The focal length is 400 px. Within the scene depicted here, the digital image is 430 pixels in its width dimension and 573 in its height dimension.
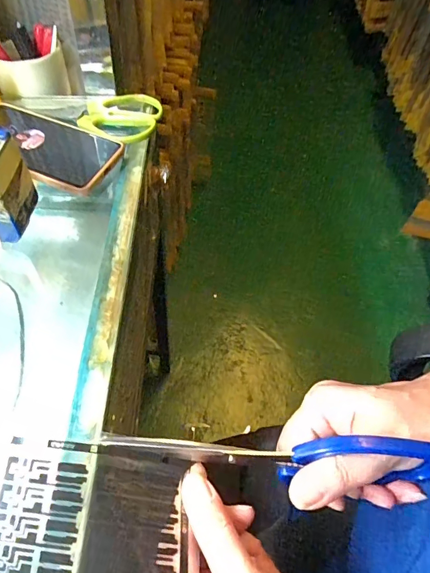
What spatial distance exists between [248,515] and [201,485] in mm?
30

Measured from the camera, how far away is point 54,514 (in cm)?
20.1

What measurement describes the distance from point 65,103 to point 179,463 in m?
0.39

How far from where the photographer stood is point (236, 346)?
110.4 centimetres

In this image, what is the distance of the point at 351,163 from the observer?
1.39m

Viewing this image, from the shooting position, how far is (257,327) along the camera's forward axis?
1.15 metres

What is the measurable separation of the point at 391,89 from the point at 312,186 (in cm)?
39.9

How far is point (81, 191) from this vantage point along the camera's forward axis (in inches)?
13.54

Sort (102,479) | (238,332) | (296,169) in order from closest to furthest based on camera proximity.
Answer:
1. (102,479)
2. (238,332)
3. (296,169)

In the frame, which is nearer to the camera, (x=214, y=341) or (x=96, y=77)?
(x=96, y=77)

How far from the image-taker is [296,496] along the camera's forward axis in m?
0.21

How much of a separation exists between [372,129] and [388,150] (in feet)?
0.29

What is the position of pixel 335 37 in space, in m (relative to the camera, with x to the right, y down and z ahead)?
(0.413, -0.881, 1.491)

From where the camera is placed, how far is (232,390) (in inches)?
40.70

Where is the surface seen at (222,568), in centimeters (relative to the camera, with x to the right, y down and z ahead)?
(0.2, 14.0, 20.2)

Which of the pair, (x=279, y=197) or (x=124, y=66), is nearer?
(x=124, y=66)

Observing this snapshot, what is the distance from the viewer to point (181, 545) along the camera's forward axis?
0.692 feet

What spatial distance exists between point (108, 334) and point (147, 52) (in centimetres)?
39.4

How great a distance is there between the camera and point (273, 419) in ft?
3.29

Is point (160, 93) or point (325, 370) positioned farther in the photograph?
point (325, 370)

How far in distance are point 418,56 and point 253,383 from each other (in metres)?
1.11

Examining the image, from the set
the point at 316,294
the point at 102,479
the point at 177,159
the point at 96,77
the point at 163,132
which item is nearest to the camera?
the point at 102,479

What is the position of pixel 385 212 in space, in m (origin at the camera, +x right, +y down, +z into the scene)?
(0.527, -0.237, 1.367)
